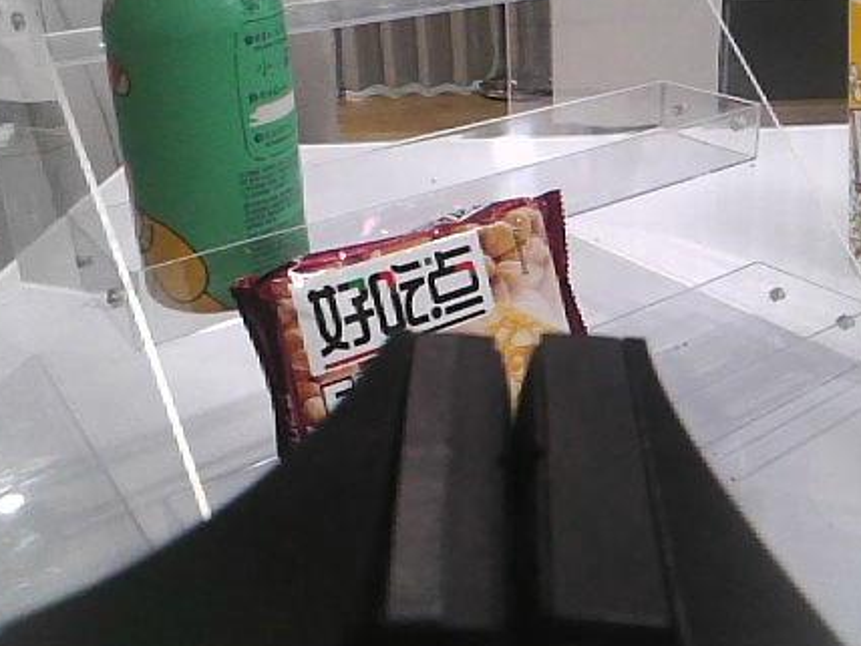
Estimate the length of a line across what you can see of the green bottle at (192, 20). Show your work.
Physical size: about 6.4 cm
Edges: (103, 34), (282, 6)
Apparent size = sqrt((282 - 103)^2 + (34 - 6)^2) = 181 px
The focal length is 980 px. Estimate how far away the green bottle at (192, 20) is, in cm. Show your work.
Depth = focal length * physical size / apparent size = 980 * 6.4 / 181 = 34.7 cm
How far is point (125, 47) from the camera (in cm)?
35.4
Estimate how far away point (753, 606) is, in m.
0.07
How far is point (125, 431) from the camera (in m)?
0.49
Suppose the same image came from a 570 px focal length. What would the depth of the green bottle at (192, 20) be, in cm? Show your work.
Depth = focal length * physical size / apparent size = 570 * 6.4 / 181 = 20.2 cm
